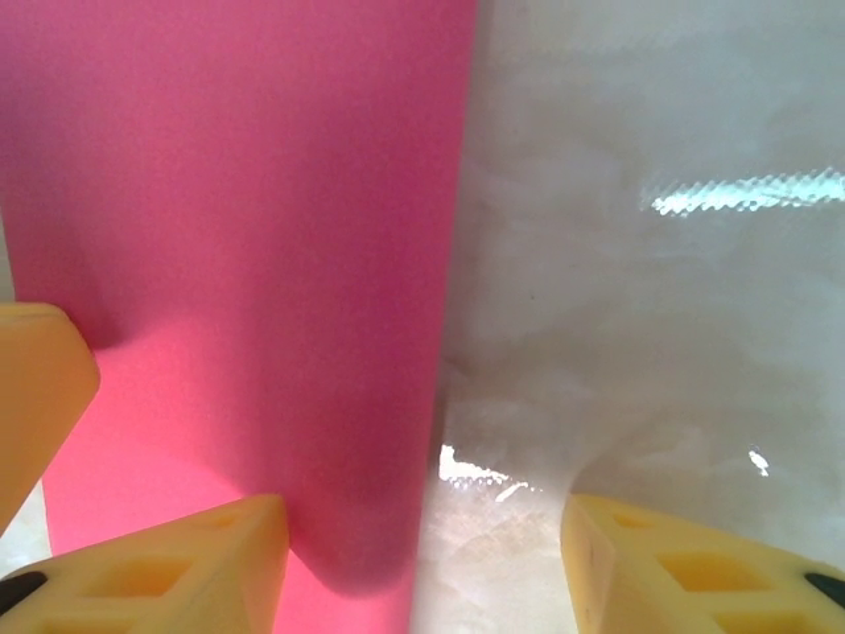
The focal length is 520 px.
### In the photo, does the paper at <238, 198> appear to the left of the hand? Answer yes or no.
yes

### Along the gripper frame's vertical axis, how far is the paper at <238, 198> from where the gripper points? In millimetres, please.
up by 54 mm

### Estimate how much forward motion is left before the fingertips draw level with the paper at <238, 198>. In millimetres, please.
14 mm

